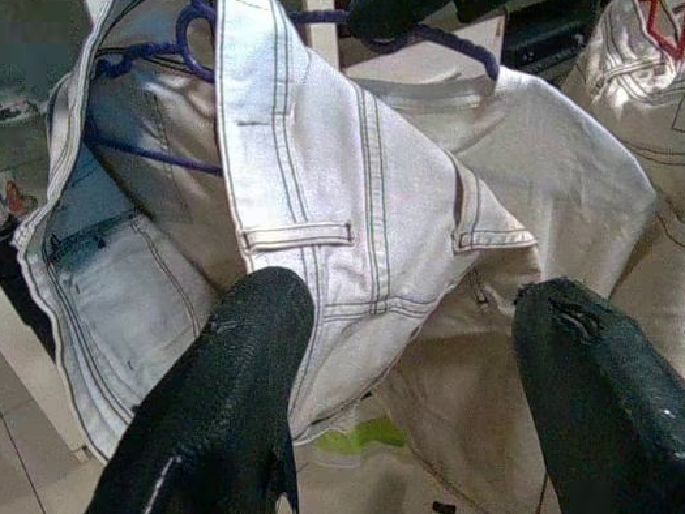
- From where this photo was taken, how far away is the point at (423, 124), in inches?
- It's roughly 13.8in from the lens.
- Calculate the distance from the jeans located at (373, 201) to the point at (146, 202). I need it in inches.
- Roughly 9.8in.
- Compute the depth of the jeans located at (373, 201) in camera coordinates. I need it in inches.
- Close to 10.6in.
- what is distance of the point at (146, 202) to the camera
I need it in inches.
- It's 17.5in away.
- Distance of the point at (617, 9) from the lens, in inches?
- Roughly 16.5in.
